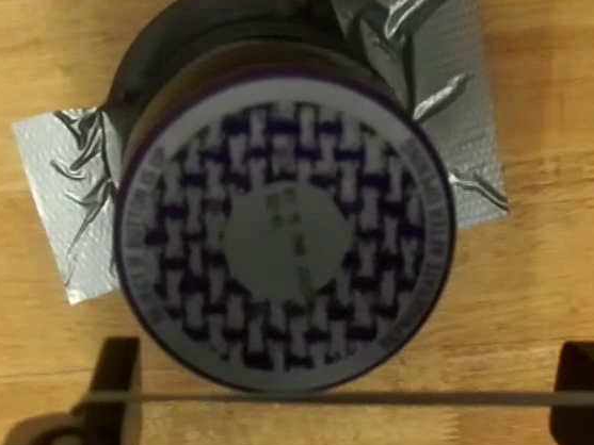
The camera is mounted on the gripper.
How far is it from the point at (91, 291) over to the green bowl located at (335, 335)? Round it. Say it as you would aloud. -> No green bowl in this image.
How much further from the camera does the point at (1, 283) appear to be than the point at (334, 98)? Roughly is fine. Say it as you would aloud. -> One hundred forty-five millimetres.
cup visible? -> Yes.
